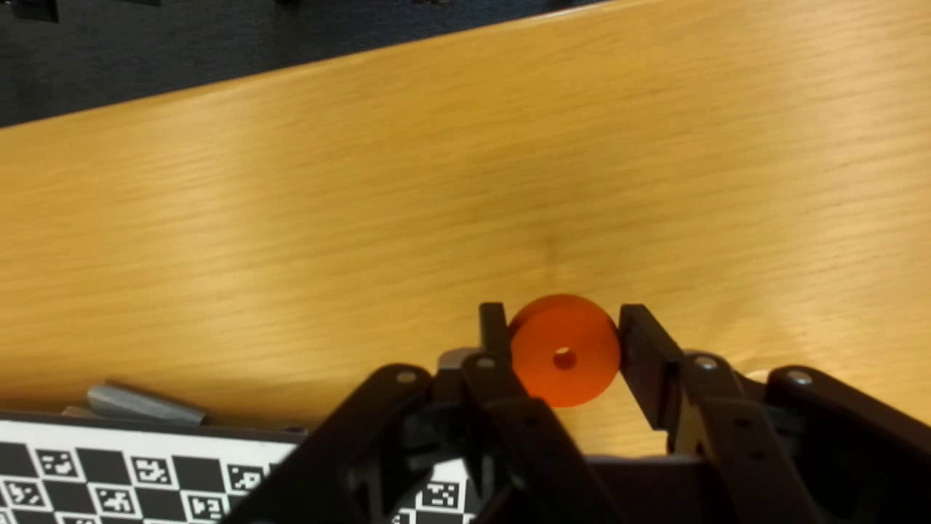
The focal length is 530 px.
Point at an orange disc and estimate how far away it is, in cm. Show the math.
Pixel: (560, 388)
Edges: (561, 294), (570, 407)
Span in pixels = √((570 - 561)² + (407 - 294)²) = 113 px
Physical span ≈ 3.6 cm
Distance from the camera = focal length · physical span / span in pixels = 530 · 3.6 / 113 = 16.9 cm
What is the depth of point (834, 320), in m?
0.204
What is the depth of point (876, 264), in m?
0.195
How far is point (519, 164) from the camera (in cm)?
18.9
